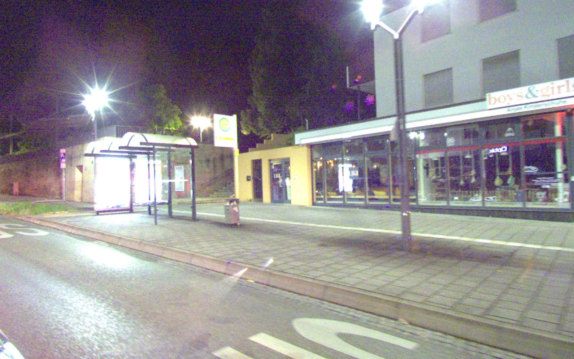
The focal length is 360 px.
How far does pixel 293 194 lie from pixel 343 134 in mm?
4124

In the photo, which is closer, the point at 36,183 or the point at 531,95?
the point at 531,95

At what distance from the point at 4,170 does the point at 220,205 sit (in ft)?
85.1

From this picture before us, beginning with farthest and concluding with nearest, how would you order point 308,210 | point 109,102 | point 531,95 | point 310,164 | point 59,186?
point 109,102, point 59,186, point 310,164, point 308,210, point 531,95

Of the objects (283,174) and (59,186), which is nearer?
(283,174)

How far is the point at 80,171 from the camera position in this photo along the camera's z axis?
22.5 m

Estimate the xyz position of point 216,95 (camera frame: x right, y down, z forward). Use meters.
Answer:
(-12.56, -14.53, 63.91)

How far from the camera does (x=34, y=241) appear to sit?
8790 millimetres

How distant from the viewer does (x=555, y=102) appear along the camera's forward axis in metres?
9.25

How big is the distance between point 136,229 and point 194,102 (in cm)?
5572

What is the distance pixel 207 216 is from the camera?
1358 cm

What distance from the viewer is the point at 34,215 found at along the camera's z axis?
1409 cm

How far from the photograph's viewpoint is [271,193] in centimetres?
1842

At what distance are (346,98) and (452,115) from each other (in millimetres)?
13421

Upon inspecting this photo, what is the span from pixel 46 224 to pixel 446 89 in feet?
52.7

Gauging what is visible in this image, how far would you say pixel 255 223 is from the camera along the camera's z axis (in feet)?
36.5

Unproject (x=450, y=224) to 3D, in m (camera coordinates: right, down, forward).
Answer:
(4.43, 1.19, 9.76)

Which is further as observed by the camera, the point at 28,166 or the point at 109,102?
the point at 109,102

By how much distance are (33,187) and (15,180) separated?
4.18 meters

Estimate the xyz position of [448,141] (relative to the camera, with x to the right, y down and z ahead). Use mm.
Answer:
(5337, -1222, 11855)

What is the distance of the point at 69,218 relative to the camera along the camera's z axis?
12760mm

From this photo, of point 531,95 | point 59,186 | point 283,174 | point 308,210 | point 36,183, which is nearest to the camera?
point 531,95

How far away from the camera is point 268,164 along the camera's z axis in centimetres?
1851
